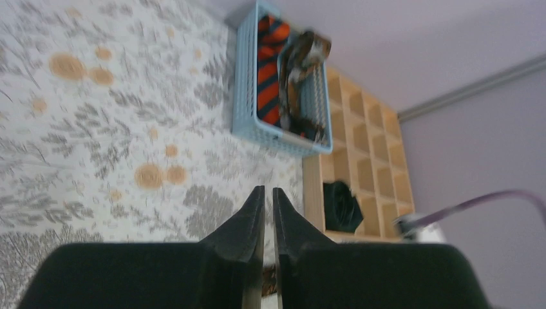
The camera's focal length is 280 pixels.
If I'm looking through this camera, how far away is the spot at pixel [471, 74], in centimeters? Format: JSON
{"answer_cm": 77.7}

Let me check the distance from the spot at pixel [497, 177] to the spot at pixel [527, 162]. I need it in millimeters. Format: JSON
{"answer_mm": 72}

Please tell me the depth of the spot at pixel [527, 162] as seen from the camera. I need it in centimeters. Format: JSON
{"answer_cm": 69.8}

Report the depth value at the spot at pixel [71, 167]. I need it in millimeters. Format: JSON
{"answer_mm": 343}

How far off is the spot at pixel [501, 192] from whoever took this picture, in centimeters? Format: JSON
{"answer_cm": 72.2}

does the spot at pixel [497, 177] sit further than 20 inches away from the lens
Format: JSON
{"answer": true}

